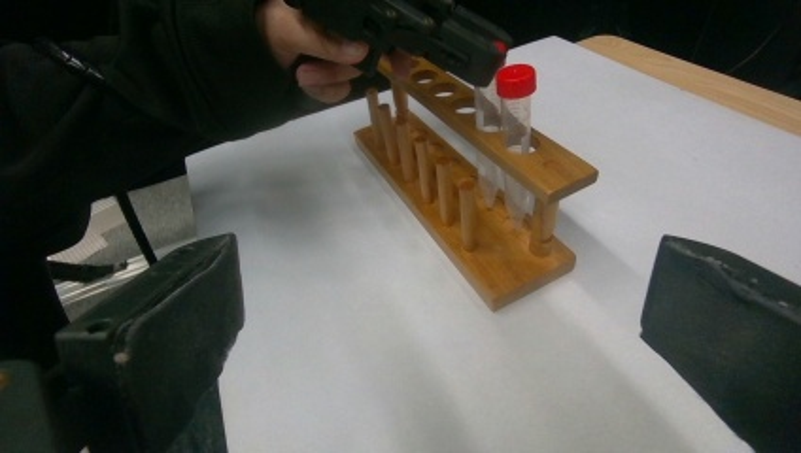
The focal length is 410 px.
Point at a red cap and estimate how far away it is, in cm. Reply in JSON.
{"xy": [516, 74], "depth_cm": 21.7}
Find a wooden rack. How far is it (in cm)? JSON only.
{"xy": [511, 259], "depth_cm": 27.8}
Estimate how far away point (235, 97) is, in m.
0.282
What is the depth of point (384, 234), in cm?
33.1
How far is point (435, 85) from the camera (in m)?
0.320
